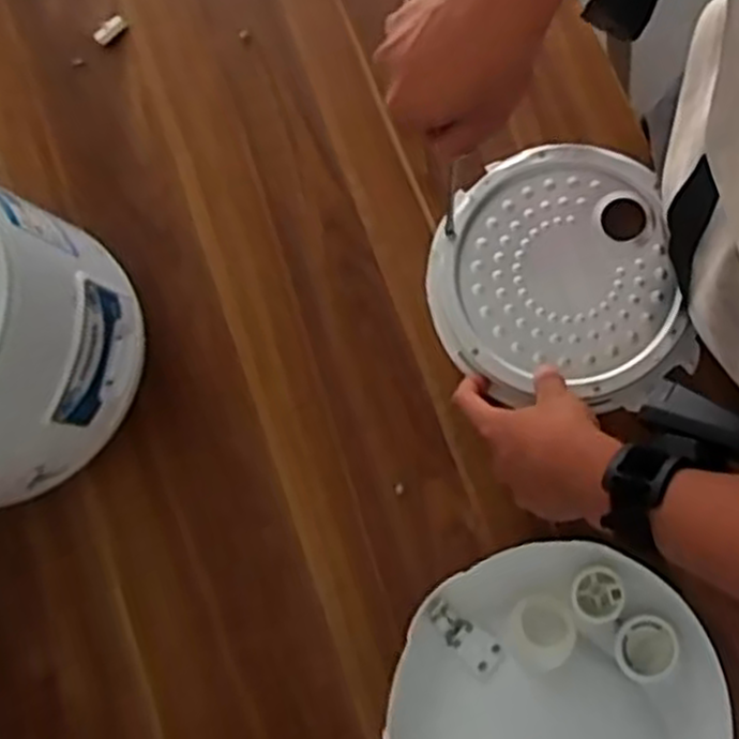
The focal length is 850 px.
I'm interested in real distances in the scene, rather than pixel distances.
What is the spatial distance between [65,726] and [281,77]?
490 mm

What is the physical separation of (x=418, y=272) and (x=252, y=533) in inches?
8.66

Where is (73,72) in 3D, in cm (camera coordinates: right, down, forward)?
(-23.2, -24.7, 74.8)

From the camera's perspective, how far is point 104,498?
2.195 ft

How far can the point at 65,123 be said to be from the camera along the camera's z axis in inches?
29.01

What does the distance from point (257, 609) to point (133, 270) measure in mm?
268

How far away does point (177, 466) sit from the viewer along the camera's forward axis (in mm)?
663

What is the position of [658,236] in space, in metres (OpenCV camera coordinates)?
(0.208, -0.097, 0.580)

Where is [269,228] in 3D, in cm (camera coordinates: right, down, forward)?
(-7.0, -11.1, 67.8)

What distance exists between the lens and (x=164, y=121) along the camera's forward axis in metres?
0.717

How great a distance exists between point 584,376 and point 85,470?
0.358 meters

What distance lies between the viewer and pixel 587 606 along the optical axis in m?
0.571

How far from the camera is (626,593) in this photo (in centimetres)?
55.8

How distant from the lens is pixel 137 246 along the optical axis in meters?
0.696

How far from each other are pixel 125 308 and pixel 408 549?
0.255m

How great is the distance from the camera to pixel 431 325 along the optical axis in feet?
2.100

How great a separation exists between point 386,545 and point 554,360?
0.572ft

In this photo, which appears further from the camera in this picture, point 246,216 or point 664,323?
point 246,216

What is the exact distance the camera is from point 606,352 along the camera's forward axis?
1.915 feet
